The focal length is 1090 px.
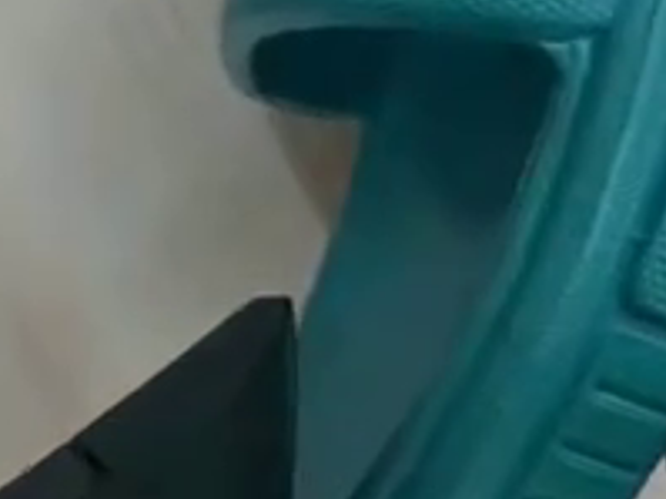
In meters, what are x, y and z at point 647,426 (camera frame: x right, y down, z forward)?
(0.026, 0.014, 0.090)

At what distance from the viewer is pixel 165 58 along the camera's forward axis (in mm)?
187

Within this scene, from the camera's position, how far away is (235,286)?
0.19 m

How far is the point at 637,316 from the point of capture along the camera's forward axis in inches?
3.38

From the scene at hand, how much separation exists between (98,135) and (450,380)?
0.373 ft

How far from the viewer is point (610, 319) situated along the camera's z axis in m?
0.09

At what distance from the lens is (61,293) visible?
7.46 inches

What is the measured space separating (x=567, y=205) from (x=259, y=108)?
11.0 centimetres

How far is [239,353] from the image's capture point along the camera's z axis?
0.09m

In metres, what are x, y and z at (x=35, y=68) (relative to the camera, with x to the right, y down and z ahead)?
(-0.051, -0.031, 0.188)

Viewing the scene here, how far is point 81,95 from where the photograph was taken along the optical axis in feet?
0.62

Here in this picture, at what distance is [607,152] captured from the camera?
0.08m

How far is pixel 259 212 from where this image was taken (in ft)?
0.62

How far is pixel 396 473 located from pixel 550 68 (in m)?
0.04

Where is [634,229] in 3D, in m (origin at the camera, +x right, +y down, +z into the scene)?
(0.023, -0.002, 0.084)
